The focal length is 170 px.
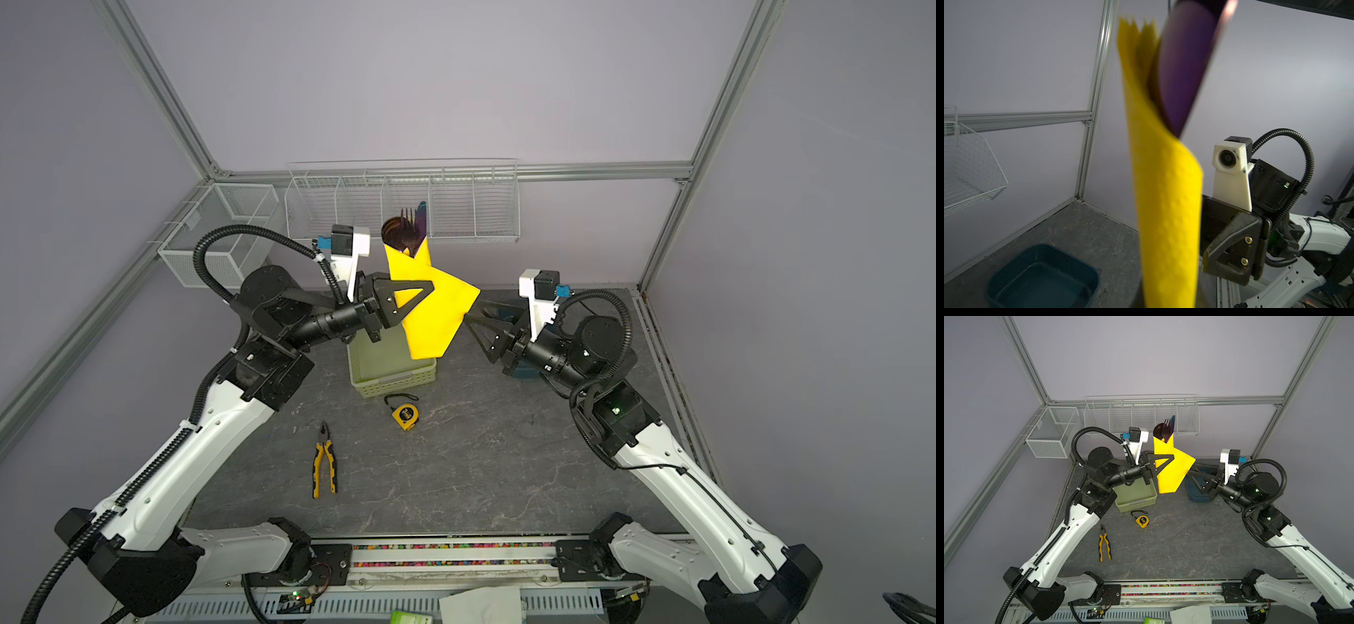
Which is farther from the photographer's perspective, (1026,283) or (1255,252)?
(1026,283)

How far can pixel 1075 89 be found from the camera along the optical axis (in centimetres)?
70.6

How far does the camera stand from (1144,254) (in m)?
0.060

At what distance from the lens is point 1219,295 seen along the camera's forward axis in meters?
0.058

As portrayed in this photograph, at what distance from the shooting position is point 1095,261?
0.629 m

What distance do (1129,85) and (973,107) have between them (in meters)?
0.566

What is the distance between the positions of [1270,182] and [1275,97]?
1.567 feet

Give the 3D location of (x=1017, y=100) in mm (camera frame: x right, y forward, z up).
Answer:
(-372, 532, 142)

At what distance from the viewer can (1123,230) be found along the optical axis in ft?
2.552

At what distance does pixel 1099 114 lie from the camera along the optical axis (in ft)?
2.690

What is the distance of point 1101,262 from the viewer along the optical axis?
0.626 metres

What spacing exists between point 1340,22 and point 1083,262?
1035mm

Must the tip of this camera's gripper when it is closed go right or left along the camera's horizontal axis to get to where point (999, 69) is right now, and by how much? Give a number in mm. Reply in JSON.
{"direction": "left", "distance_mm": 377}

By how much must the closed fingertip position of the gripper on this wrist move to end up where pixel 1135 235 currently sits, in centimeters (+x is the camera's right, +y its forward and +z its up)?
(-6.1, 67.9, -28.3)

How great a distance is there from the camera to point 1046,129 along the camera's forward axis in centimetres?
64.9

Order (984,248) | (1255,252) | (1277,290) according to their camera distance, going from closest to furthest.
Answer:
(1255,252), (1277,290), (984,248)

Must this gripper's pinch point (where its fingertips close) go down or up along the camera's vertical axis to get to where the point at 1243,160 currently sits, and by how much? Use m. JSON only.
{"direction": "up", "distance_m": 0.043}

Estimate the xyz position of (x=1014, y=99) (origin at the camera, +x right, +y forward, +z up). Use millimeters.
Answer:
(-373, 524, 143)

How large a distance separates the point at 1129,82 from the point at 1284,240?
320 mm

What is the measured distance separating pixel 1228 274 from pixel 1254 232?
0.155 feet

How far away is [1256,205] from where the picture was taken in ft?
0.812

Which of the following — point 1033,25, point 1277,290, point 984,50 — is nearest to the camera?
point 1277,290

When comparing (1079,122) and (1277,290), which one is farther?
(1079,122)

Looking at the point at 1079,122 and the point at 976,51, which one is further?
the point at 1079,122

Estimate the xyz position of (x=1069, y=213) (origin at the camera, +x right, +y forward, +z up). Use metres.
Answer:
(-0.342, 0.794, -0.244)

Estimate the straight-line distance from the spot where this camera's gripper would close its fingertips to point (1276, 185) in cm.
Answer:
22.5
